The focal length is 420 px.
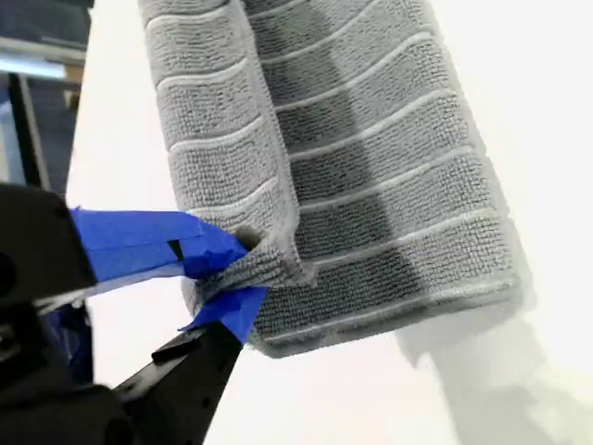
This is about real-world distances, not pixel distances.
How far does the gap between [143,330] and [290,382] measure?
245mm

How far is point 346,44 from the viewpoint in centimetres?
18.2

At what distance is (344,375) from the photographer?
0.212m

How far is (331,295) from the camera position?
0.147 m

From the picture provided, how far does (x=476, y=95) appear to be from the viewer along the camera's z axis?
0.538 feet

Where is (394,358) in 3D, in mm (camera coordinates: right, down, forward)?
(43, 62, 190)

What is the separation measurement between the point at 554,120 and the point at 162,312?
347 millimetres

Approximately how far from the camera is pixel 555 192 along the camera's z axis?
0.146 metres

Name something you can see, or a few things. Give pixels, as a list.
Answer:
- towel (372, 186)

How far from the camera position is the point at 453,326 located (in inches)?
6.64

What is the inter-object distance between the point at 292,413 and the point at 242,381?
4.8 cm

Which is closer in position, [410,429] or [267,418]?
[410,429]

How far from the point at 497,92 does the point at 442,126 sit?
0.086ft

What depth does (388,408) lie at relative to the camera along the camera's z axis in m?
0.193

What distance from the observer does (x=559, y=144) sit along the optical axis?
0.145 meters

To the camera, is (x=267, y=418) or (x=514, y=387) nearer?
(x=514, y=387)

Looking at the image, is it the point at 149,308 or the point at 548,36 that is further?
the point at 149,308

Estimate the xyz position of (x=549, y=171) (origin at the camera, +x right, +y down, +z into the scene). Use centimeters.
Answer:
(8.8, -1.8, 14.8)
